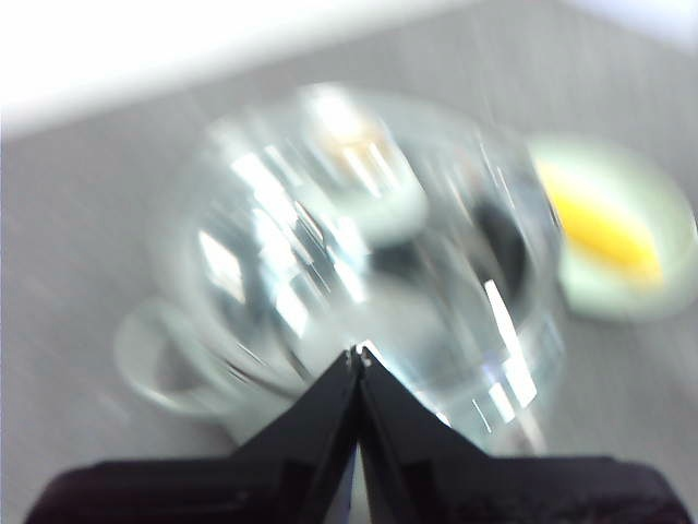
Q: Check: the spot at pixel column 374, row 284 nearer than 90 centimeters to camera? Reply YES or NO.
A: YES
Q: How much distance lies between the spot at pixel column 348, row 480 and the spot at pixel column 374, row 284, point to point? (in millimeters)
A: Just about 281 millimeters.
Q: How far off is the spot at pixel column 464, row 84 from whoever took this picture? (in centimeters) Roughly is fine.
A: The depth is 69 centimeters.
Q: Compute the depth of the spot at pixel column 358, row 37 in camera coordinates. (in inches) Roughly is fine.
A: Approximately 31 inches.
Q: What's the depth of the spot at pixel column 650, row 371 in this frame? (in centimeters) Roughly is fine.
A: It's 39 centimeters away.
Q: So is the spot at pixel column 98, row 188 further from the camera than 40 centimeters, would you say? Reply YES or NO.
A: YES
